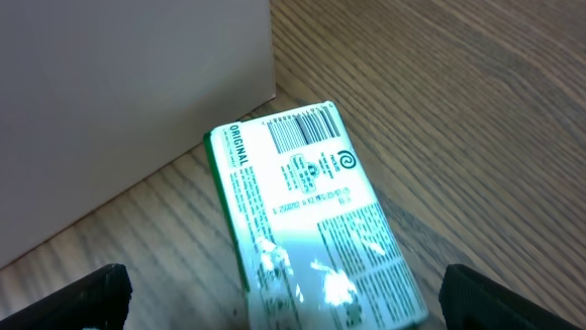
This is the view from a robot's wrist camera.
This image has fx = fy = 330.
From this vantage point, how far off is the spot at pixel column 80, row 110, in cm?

roughly 9.4cm

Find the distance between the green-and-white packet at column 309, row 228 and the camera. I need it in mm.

roughly 111mm

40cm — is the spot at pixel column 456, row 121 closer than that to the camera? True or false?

true

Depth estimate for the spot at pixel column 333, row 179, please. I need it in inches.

roughly 4.7in

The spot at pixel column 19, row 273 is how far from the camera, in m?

roughly 0.130m

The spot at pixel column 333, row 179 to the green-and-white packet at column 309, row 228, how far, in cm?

roughly 2.0cm

